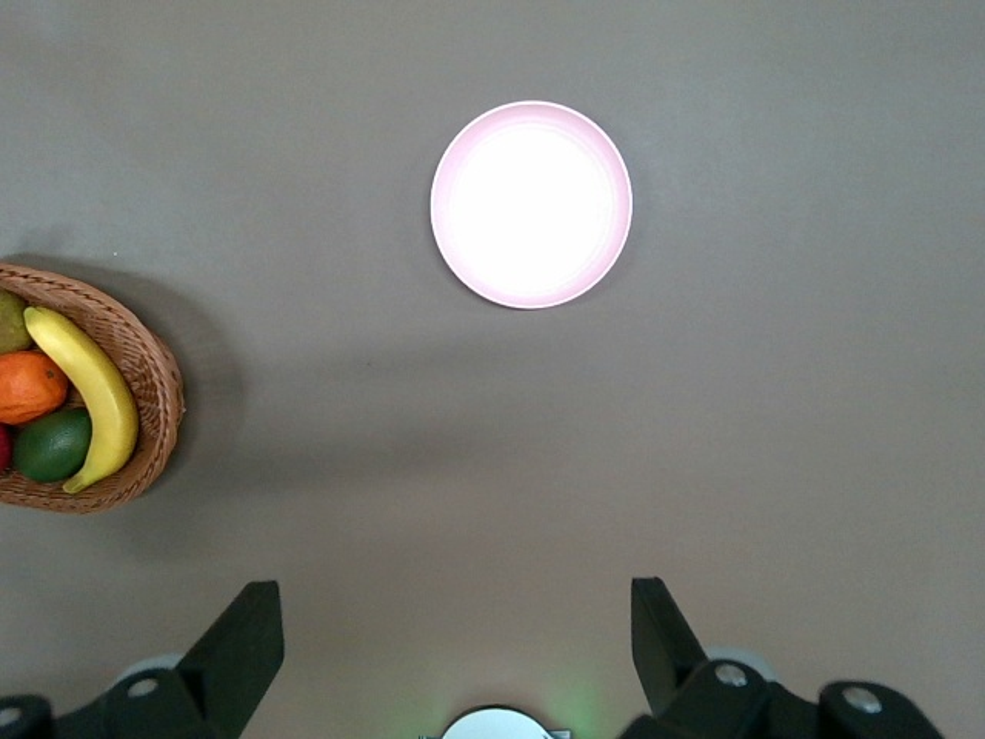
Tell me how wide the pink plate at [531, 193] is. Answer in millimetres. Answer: 195mm.
